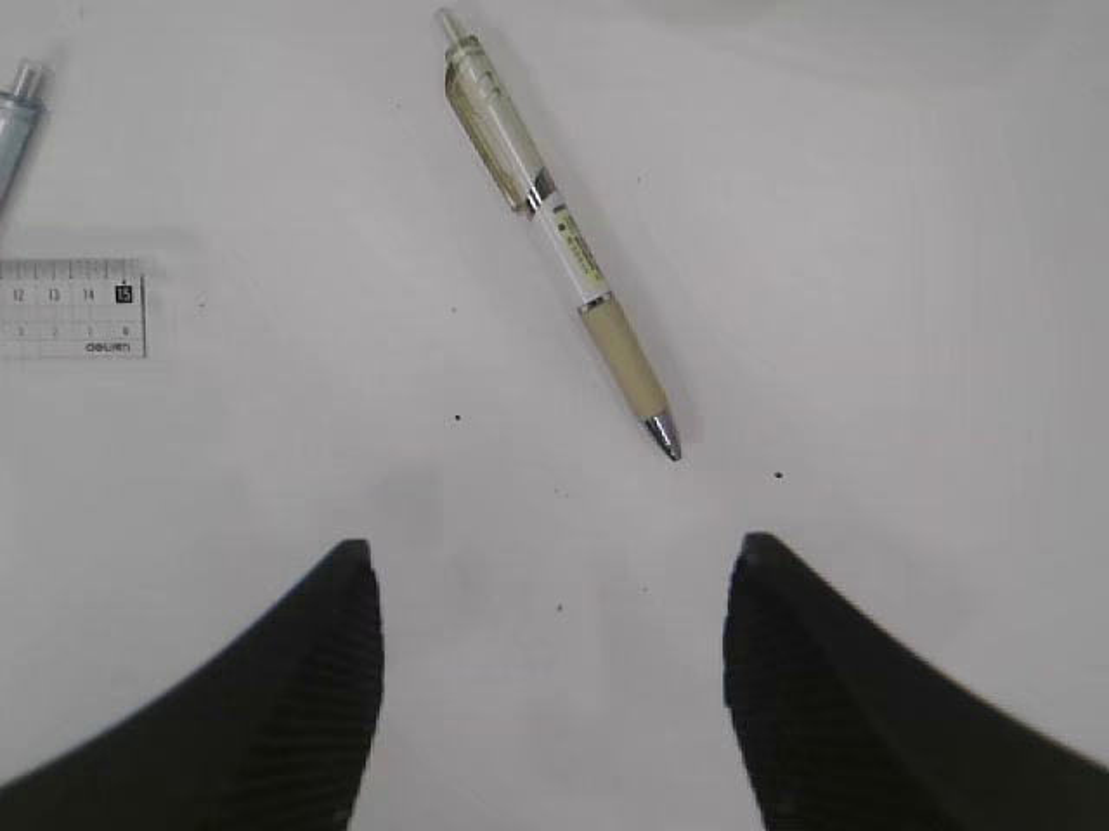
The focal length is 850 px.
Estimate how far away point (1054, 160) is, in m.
0.26
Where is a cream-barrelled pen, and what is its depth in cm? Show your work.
Position in the image: (482, 104)
Edge pixels: (449, 43), (676, 460)
Apparent span = √((676 − 449)² + (460 − 43)²) = 475 px
Physical span ≈ 13.9 cm
Depth = focal length × physical span / apparent span = 850 × 13.9 / 475 = 24.9 cm
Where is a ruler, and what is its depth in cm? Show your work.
Position in the image: (63, 307)
Edge pixels: (73, 260), (73, 357)
Apparent span = 357 − 260 = 97 px
Physical span ≈ 2.9 cm
Depth = focal length × physical span / apparent span = 850 × 2.9 / 97 = 25.4 cm
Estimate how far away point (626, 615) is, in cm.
27.0
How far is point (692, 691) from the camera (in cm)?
27.3
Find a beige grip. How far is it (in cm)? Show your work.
Position in the image: (607, 321)
Edge pixels: (597, 305), (657, 414)
Apparent span = √((657 − 597)² + (414 − 305)²) = 124 px
Physical span ≈ 3.7 cm
Depth = focal length × physical span / apparent span = 850 × 3.7 / 124 = 25.4 cm
